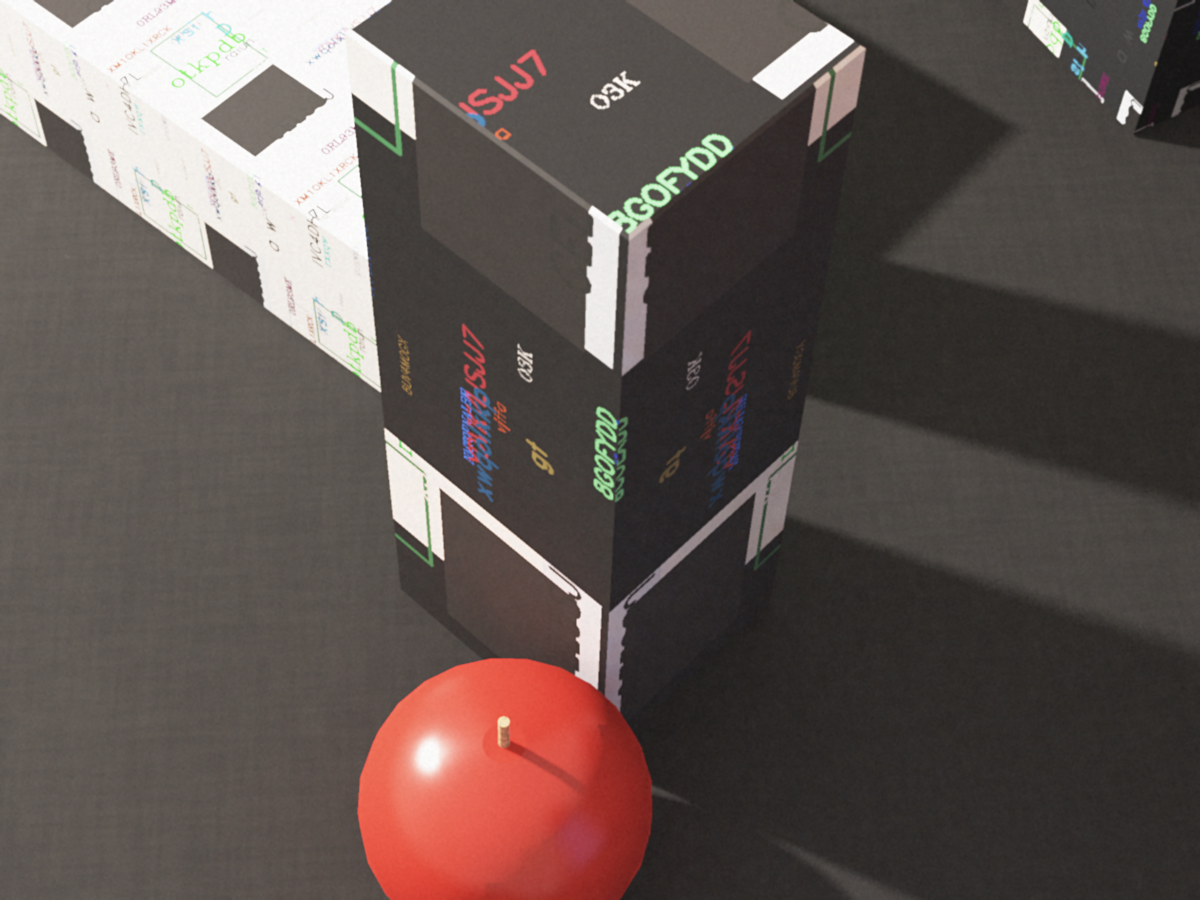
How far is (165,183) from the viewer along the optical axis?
0.62 m

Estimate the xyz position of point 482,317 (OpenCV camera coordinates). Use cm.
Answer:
(-2.4, -2.7, 44.1)

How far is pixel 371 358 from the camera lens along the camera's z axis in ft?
1.97

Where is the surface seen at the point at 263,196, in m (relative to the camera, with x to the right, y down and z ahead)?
(-0.090, -0.068, 0.581)

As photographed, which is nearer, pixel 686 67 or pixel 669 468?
pixel 686 67

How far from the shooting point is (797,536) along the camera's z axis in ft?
1.93

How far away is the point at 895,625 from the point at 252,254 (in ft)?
0.67

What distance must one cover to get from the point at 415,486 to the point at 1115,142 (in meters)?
0.27

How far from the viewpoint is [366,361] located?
0.60 meters

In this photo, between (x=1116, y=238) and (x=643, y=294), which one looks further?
(x=1116, y=238)

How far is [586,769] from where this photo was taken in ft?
1.59

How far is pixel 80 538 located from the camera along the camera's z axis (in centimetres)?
58.3

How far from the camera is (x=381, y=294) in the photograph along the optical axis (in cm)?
46.9

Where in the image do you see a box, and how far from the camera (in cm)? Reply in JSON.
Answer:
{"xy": [597, 312], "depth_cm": 40.6}

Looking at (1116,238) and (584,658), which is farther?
(1116,238)

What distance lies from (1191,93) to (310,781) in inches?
13.58

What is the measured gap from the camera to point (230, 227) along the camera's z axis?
60.9 centimetres

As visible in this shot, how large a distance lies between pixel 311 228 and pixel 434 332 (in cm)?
12.4
